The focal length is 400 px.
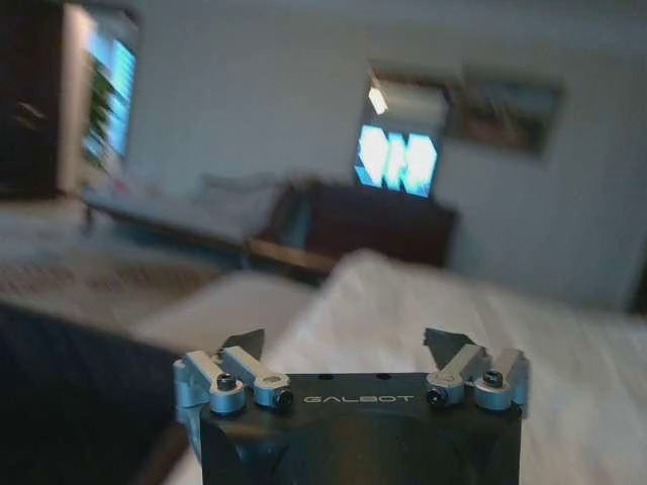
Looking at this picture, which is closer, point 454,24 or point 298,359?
point 298,359

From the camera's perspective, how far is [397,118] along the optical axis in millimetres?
3408

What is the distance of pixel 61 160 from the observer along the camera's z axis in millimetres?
4271

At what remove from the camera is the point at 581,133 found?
3.166 metres

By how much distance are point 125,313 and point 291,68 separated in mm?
2535

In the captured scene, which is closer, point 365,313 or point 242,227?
point 365,313

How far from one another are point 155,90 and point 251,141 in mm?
1098

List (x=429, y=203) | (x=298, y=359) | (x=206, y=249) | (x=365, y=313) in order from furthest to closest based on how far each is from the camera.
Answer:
(x=206, y=249) → (x=429, y=203) → (x=365, y=313) → (x=298, y=359)

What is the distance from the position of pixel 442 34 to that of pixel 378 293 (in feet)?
9.501

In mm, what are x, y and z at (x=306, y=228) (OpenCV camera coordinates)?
(-147, -157, 3261)

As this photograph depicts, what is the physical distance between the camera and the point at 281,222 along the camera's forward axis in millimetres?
3181

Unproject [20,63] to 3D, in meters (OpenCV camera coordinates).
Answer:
(-2.811, -1.712, 3.655)

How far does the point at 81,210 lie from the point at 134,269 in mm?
1880

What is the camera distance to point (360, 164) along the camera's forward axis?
3524 millimetres

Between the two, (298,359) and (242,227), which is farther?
(242,227)

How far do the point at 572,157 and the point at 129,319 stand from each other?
3.420m

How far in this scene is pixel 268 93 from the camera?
3616 millimetres

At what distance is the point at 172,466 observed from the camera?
414mm

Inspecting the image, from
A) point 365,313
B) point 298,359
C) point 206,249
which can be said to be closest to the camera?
point 298,359

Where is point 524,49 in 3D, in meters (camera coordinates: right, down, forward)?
(1.594, -1.594, 3.157)

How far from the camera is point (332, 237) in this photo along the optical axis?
3202mm

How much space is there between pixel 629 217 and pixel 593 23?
1540 mm

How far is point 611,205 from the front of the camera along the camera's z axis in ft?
10.497
